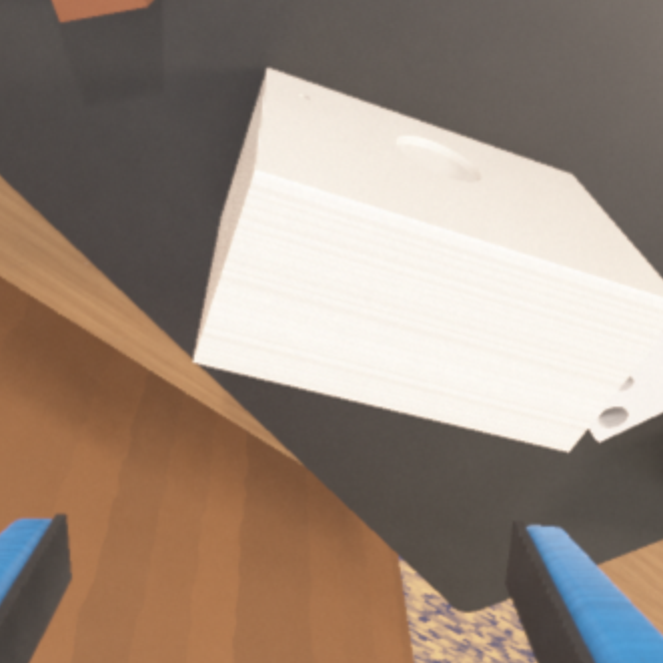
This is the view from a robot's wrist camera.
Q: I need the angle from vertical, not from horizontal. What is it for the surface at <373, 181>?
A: ~0 degrees
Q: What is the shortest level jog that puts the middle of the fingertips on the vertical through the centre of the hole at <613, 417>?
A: ~241 mm
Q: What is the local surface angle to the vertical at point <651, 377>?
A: ~90 degrees
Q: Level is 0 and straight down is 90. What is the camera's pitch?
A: ~52 degrees
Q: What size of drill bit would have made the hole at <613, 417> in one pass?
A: ~17 mm
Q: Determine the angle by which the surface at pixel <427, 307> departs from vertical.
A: ~90 degrees
